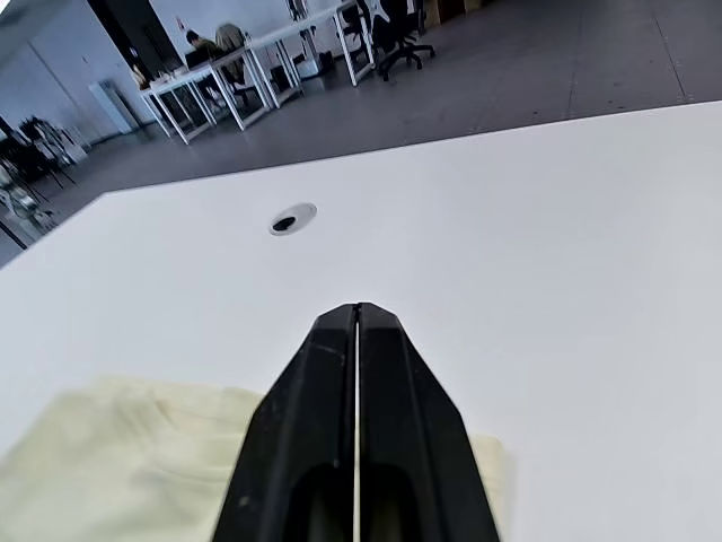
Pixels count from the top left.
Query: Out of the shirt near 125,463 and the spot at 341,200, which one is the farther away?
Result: spot at 341,200
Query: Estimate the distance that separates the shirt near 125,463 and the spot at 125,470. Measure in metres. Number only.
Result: 0.005
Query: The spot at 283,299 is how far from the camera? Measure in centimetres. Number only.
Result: 28.9
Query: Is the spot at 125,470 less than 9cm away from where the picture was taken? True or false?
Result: False.
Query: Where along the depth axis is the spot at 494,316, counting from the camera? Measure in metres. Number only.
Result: 0.206
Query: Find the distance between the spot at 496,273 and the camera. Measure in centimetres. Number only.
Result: 22.8
